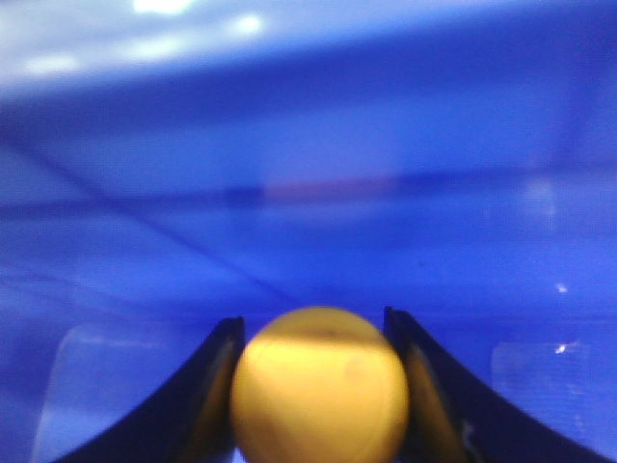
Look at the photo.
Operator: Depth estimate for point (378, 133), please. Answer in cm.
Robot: about 6.5 centimeters
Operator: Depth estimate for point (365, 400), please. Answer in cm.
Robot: about 8.8 centimeters
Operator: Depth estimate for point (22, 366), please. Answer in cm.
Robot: about 21.1 centimeters
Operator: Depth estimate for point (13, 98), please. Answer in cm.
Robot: about 6.1 centimeters
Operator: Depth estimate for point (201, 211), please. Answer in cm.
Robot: about 9.2 centimeters
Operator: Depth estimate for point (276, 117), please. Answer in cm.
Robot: about 6.2 centimeters
